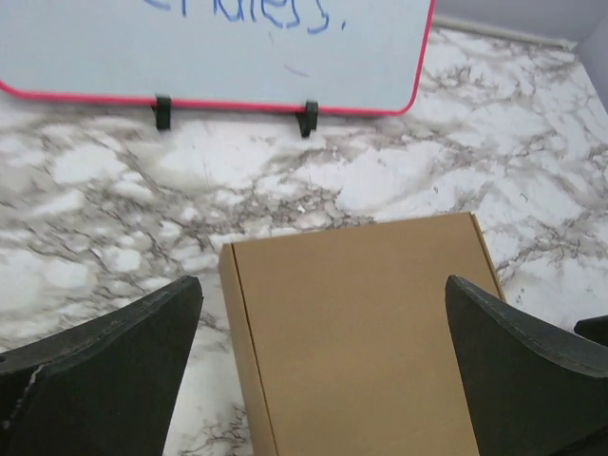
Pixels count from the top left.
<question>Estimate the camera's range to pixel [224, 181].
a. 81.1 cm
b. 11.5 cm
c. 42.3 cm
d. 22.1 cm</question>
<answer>c. 42.3 cm</answer>
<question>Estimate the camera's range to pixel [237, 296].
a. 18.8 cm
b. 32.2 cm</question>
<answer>b. 32.2 cm</answer>
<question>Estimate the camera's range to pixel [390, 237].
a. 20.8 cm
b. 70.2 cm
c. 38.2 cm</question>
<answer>c. 38.2 cm</answer>
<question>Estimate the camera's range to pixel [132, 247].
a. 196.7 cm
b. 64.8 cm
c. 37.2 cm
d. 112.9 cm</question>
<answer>c. 37.2 cm</answer>
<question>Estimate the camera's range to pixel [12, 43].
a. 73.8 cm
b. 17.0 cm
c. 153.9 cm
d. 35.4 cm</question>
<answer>d. 35.4 cm</answer>
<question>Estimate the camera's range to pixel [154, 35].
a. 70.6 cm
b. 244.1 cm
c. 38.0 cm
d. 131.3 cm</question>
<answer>c. 38.0 cm</answer>
